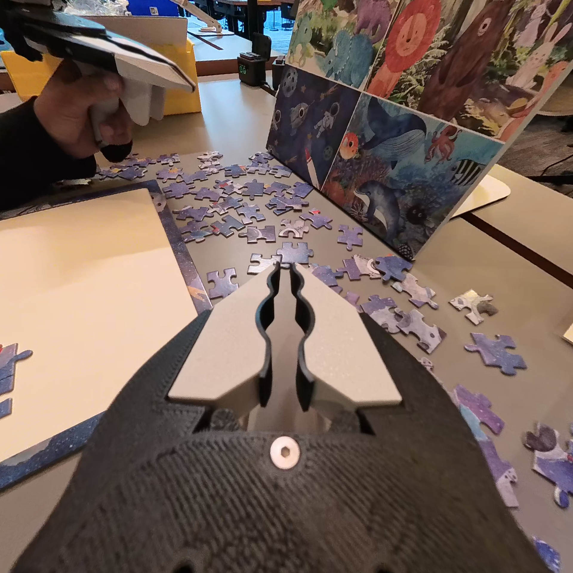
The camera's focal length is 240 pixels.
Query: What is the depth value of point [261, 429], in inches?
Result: It's about 6.0in away.
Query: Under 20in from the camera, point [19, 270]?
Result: yes
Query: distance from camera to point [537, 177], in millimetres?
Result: The camera is 1539mm from point [537, 177].
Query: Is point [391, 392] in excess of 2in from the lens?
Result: yes
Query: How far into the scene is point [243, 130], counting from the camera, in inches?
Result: The depth is 17.8in.
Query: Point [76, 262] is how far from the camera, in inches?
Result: Roughly 9.3in.
